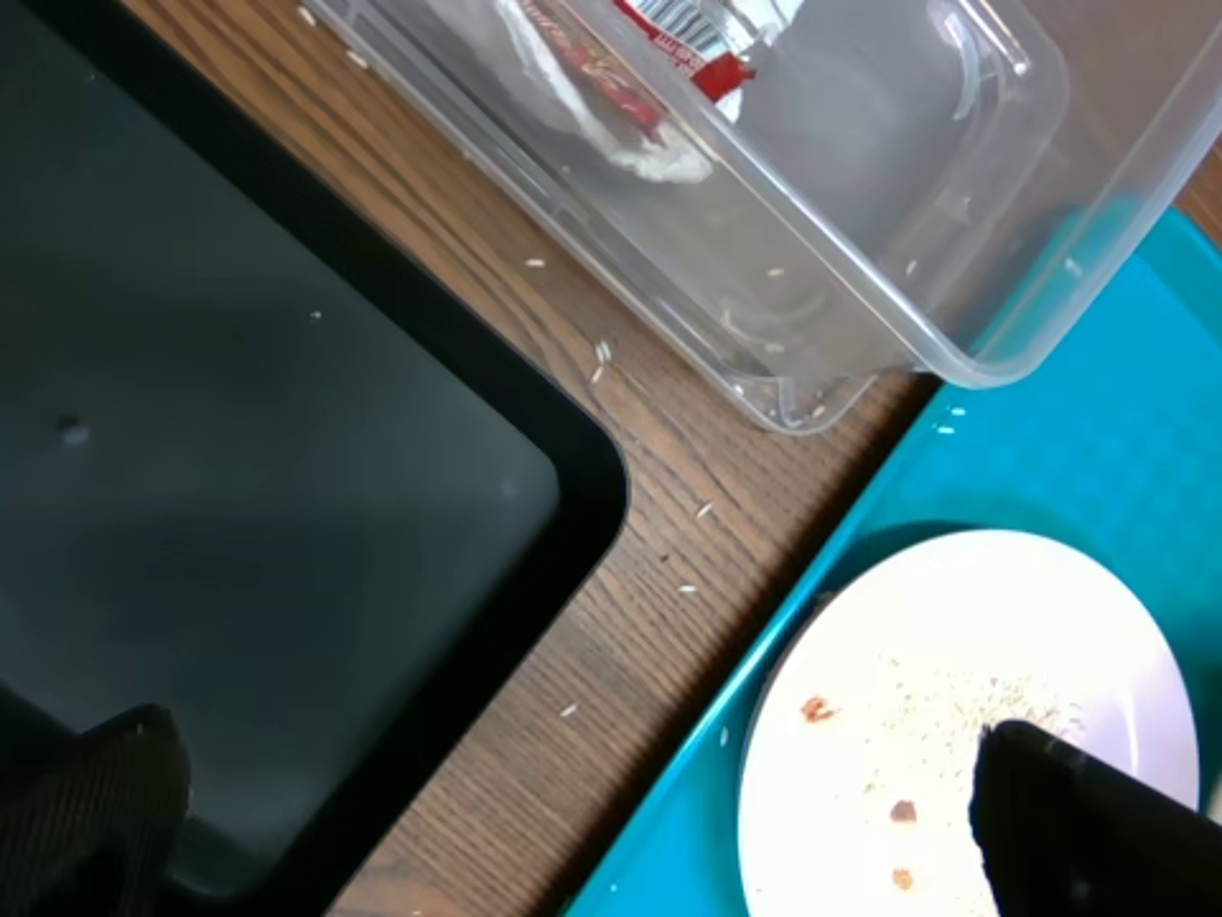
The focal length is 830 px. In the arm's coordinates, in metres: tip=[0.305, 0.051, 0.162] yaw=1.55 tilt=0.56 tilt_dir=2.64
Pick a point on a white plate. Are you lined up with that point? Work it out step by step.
White plate: at (991, 620)
Where the gripper would land: (428, 584)
Gap right in the image: about 0.200 m
Gap up in the image: about -0.016 m
Image right, in the arm's axes = (cos(yaw), sin(yaw)) = (cos(1.55), sin(1.55)) = (0.021, 1.000)
Image up, in the arm's axes = (-sin(yaw), cos(yaw)) = (-1.000, 0.021)
Move = gap right * image right + gap up * image up = 0.200 * (0.021, 1.000) + (-0.016) * (-1.000, 0.021) = (0.020, 0.200) m
New position = tip + move = (0.305, 0.051) + (0.020, 0.200) = (0.325, 0.251) m
Length of the move = sqrt(0.020^2 + 0.200^2) = 0.201 m
Lined up (within 0.02 m)? 0.201 >= 0.02, so no
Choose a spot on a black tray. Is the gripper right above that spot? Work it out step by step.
Black tray: at (182, 475)
Where the gripper would land: (428, 584)
Gap right in the image: about -0.072 m
Gap up in the image: about 0.033 m
Image right, in the arm's axes = (cos(yaw), sin(yaw)) = (cos(1.55), sin(1.55)) = (0.021, 1.000)
Image up, in the arm's axes = (-sin(yaw), cos(yaw)) = (-1.000, 0.021)
Move = gap right * image right + gap up * image up = -0.072 * (0.021, 1.000) + 0.033 * (-1.000, 0.021) = (-0.035, -0.071) m
New position = tip + move = (0.305, 0.051) + (-0.035, -0.071) = (0.270, -0.020) m
Length of the move = sqrt((-0.035)^2 + (-0.071)^2) = 0.079 m
Lined up (within 0.02 m)? 0.079 >= 0.02, so no
